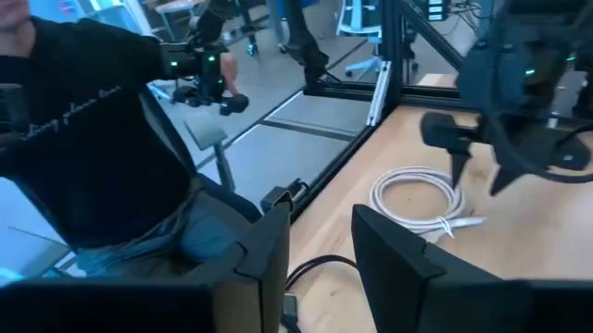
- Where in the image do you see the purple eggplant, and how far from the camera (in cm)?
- I can't find the purple eggplant in this picture.
- Which of the spot at (x=142, y=188) or the black shirt at (x=83, y=139) is the shorter distance from the camera?
- The black shirt at (x=83, y=139).
